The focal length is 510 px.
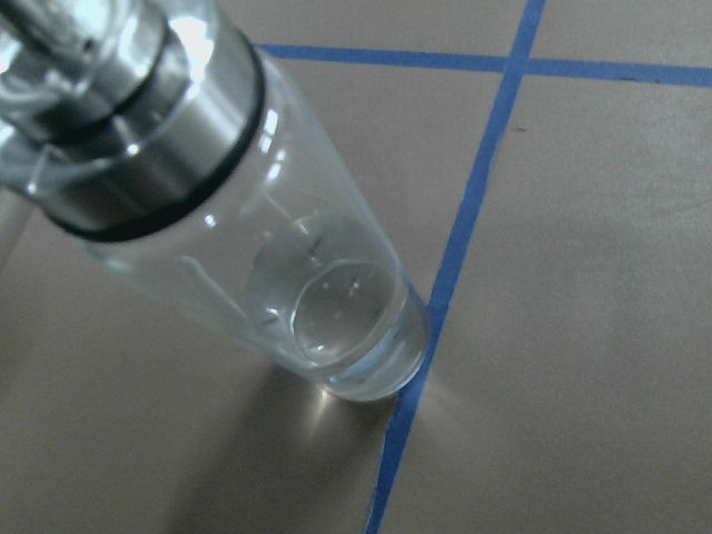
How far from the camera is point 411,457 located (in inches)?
8.18

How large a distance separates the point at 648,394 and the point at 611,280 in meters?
0.05

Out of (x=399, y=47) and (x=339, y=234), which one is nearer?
(x=339, y=234)

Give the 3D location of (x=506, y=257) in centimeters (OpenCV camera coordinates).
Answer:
(6.6, -0.3, 22.7)

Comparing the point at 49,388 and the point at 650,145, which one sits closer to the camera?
the point at 650,145

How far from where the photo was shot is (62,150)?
87mm

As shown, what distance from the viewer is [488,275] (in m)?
0.23

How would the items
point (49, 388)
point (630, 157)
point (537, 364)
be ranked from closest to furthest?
point (537, 364) < point (630, 157) < point (49, 388)

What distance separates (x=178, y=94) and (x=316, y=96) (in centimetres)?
21.9

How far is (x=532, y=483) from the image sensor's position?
0.19 m

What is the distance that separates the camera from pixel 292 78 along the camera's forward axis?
0.31 m

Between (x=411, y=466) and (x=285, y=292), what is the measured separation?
0.12 m

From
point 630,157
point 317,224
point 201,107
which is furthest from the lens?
point 630,157

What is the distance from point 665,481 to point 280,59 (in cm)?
28.9

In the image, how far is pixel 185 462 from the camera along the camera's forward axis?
0.771ft

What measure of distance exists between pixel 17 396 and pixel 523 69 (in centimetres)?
31.8

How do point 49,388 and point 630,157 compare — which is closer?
point 630,157

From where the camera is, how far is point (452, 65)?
27.4 centimetres

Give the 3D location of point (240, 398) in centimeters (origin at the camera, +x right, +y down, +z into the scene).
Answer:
(-5.4, 6.2, 23.9)

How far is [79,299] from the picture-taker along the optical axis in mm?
292

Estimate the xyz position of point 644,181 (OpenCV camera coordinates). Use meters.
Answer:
(0.123, -0.036, 0.221)

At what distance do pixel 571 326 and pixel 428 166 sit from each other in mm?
102

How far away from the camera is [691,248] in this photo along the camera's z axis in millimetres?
205
